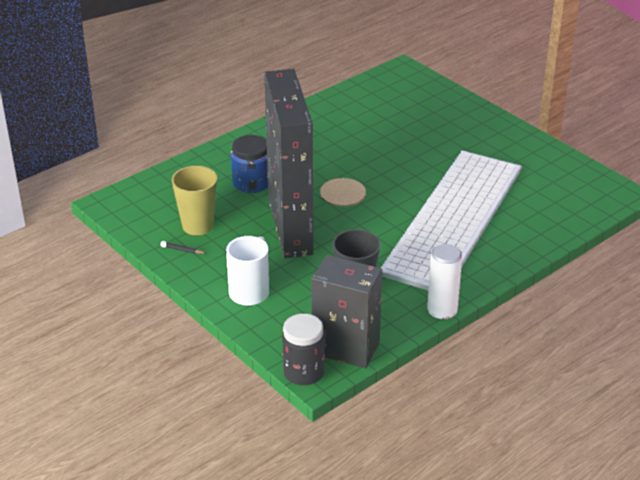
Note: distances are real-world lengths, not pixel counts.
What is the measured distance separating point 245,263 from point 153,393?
113.6cm

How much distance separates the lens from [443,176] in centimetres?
253.0

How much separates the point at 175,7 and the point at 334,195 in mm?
2584

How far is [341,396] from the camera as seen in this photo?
6.735 ft

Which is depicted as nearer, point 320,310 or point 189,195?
point 320,310

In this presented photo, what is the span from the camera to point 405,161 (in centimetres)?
257.2

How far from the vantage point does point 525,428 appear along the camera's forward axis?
3.10 meters

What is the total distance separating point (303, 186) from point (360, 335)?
1.067 feet

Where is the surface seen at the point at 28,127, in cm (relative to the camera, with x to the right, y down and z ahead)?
(-90.4, -34.9, 384.9)

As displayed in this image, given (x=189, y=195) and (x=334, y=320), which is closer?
(x=334, y=320)

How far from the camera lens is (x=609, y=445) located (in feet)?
10.02

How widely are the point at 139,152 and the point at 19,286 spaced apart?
725 mm

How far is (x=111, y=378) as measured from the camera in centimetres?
324.0

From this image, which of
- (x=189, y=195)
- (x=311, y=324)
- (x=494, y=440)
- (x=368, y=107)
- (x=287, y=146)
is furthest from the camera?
(x=494, y=440)

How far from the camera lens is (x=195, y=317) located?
2222mm

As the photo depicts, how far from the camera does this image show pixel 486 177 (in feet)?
8.20

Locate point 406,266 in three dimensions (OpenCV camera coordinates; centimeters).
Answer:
(15.9, 4.9, 227.7)
